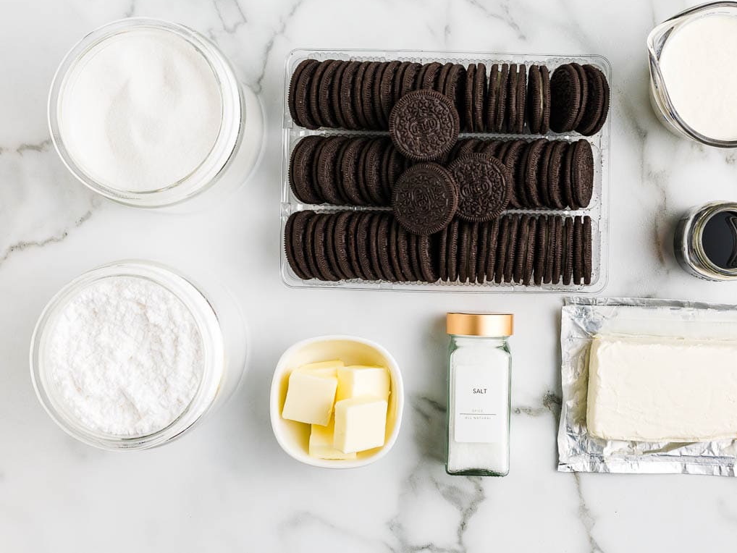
[request] What's the straight distance from the clear plastic cookie tray @ [465, 59] over to the glass bowl of powdered sugar @ [135, 354]?
[reply] 0.283 meters.
[request] What's the straight distance from the aluminum foil wrapper @ [670, 327] over to the block of cream cheese @ [676, 389]?
[reply] 0.042 meters.
[request] is the glass bowl of powdered sugar @ [135, 354] over 0.08 meters wide
Write 1 for yes and 0 for no.
[reply] 1
[request] is the clear plastic cookie tray thinner than 0.4 meters across
Write 1 for yes and 0 for no.
[reply] 1
[request] Distance of the aluminum foil wrapper from the lens?
[reply] 0.533 meters.
